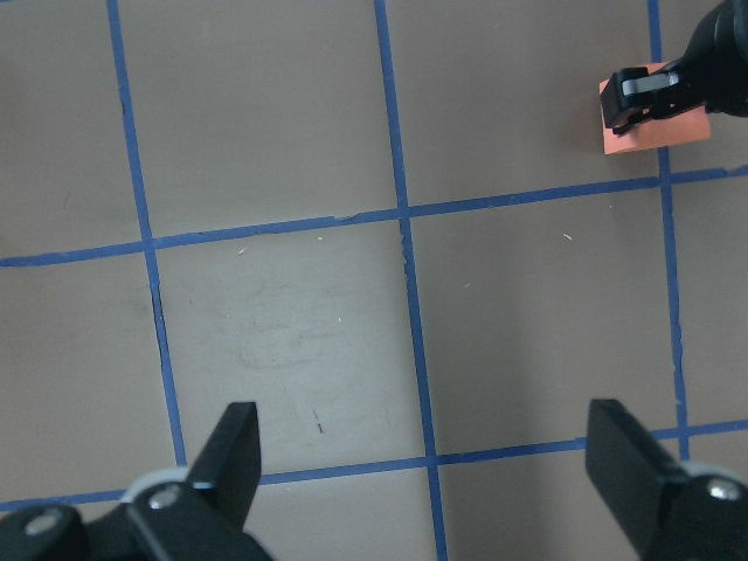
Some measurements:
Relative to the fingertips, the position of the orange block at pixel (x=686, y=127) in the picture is higher.
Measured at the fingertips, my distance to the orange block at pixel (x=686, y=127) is 39.1 centimetres.
